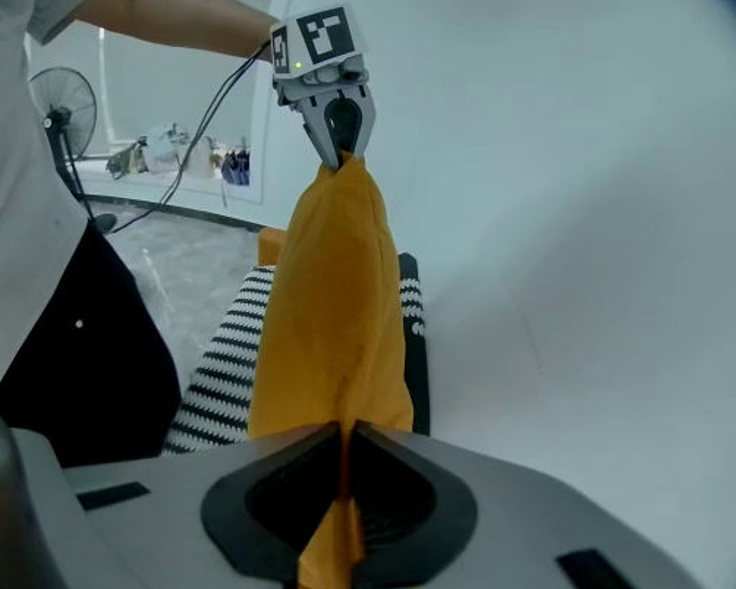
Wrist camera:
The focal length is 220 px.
depth of the surface at (402,207)
Give it in centimetres.
132
which one closer to camera, the surface at (160,210) or the surface at (505,333)?
surface at (505,333)
How far away does the surface at (466,283) sit from the point where this was shot (centimetres)?
54
